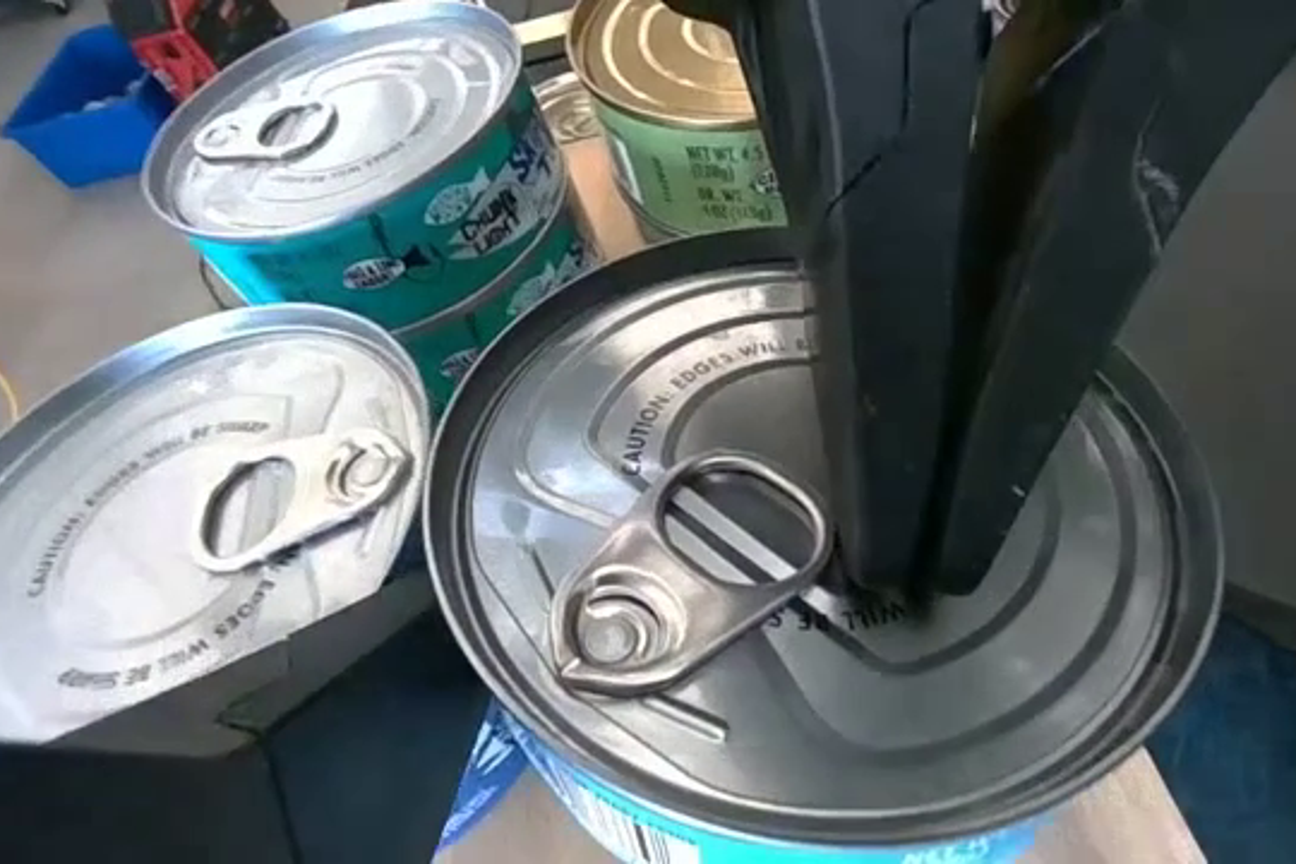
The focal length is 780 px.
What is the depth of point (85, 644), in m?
0.106
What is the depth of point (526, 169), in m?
0.174
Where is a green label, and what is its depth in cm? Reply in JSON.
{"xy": [697, 176], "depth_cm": 15.3}
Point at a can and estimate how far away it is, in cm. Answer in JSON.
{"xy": [858, 730], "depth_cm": 7.4}
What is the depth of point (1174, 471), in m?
0.089
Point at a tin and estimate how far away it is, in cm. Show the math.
Pixel: (351, 171)
Opposite edges: (190, 237), (536, 108)
Apparent size = √((536 − 190)² + (237 − 108)²) = 369 px
Physical size ≈ 7.5 cm
Depth = focal length × physical size ÷ apparent size = 780 × 7.5 ÷ 369 = 15.9 cm
